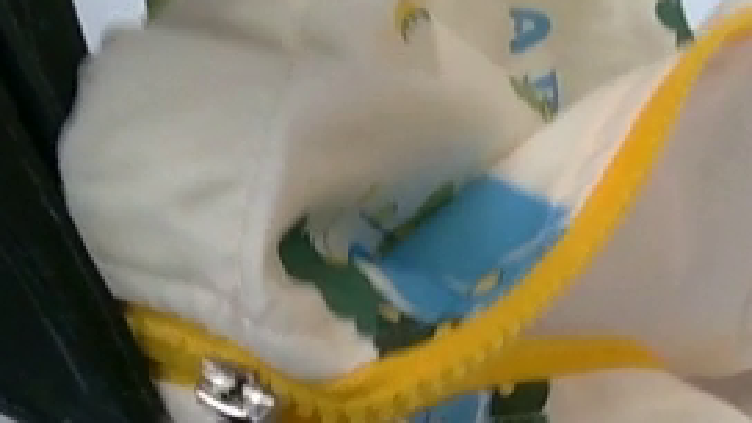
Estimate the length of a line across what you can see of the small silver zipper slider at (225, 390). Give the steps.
Real span ~ 1.1 cm
Edges: (199, 377), (273, 414)
Span in pixels = sqrt((273 - 199)**2 + (414 - 377)**2) = 83 px
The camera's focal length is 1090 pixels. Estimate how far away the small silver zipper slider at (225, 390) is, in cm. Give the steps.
Distance from the camera = focal length * real span / span in pixels = 1090 * 1.1 / 83 = 14.4 cm
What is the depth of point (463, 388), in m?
0.152
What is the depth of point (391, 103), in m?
0.153
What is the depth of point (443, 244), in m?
0.167
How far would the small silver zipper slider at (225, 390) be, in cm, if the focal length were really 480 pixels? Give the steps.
Distance from the camera = focal length * real span / span in pixels = 480 * 1.1 / 83 = 6.4 cm
